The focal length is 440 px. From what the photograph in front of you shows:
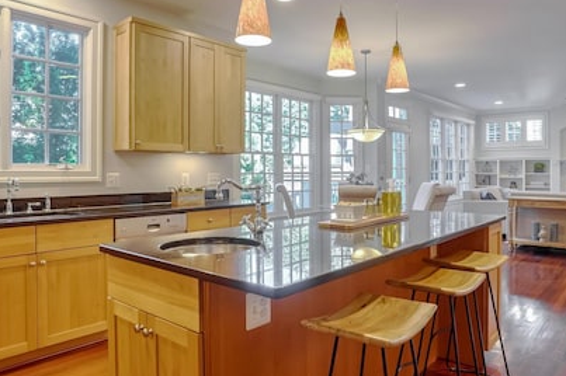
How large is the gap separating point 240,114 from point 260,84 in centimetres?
116

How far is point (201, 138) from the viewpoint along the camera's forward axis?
4091 mm

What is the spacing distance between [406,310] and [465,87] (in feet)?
22.1

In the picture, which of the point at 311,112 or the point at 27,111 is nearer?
the point at 27,111

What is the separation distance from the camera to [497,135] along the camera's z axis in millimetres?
10383

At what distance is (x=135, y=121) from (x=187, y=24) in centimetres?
130

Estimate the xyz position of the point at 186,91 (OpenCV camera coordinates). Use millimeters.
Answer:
(-851, -859, 3929)

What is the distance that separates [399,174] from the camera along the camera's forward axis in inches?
293

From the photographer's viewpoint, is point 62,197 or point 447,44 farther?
point 447,44

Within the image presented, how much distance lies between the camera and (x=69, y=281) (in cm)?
300

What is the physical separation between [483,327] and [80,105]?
3.40 meters

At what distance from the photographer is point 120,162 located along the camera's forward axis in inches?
149

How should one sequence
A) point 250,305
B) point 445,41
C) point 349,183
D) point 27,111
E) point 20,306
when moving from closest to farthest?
point 250,305 → point 20,306 → point 27,111 → point 445,41 → point 349,183

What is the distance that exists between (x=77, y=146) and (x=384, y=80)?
4.53m

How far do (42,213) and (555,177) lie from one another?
1001 cm

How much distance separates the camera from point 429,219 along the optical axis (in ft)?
8.72

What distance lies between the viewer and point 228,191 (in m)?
4.73

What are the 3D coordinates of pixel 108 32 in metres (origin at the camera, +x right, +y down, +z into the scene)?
(-1.43, -1.29, 3.68)

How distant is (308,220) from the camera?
255 centimetres

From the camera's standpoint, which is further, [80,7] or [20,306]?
[80,7]

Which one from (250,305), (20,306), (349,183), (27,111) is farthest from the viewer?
(349,183)

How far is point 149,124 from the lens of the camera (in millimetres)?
3686

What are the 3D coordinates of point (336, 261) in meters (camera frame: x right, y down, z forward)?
(0.19, 0.25, 1.51)
